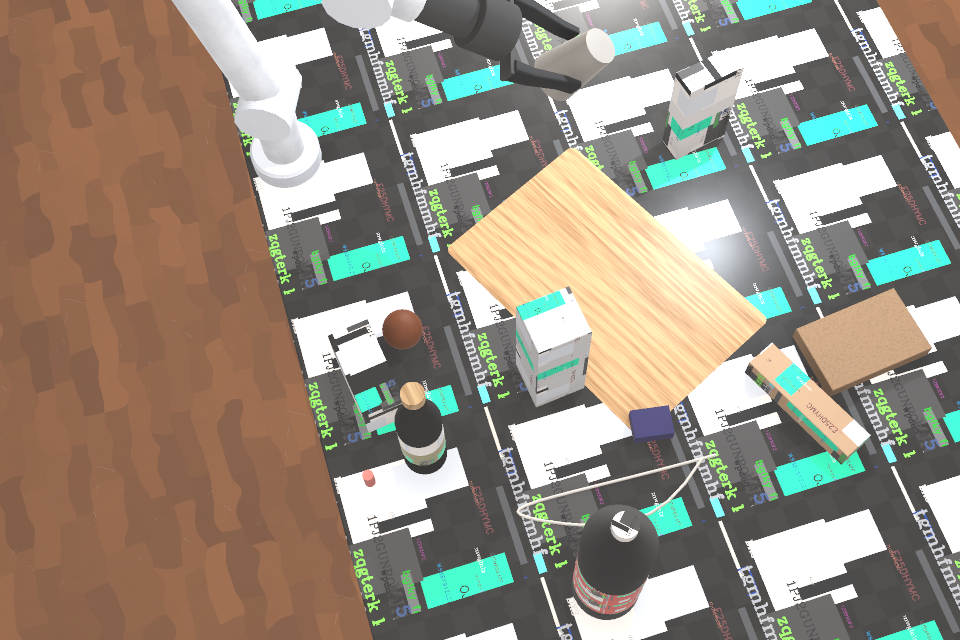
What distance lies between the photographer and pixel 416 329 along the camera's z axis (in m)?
1.68

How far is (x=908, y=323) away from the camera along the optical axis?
1.68 meters

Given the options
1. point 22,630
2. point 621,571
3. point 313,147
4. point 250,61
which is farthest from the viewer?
point 22,630

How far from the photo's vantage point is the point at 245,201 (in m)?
2.70

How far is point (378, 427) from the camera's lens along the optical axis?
1664 millimetres

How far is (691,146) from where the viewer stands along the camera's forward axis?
5.969 feet

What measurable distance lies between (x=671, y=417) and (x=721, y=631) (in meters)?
0.29

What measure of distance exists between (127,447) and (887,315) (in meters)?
1.53

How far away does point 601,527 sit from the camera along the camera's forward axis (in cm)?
132.9

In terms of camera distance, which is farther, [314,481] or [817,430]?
[314,481]

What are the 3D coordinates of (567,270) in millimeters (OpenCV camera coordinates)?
(128, -72, 1760)

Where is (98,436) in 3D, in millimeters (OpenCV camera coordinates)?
(-784, 239, 2479)

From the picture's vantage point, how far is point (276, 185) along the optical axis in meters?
1.82

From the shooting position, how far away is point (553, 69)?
1.53 m

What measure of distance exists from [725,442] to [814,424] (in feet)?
0.40

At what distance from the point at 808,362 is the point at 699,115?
387mm

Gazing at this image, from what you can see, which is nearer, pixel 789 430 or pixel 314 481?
pixel 789 430

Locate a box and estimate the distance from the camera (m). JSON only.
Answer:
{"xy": [807, 403], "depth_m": 1.629}
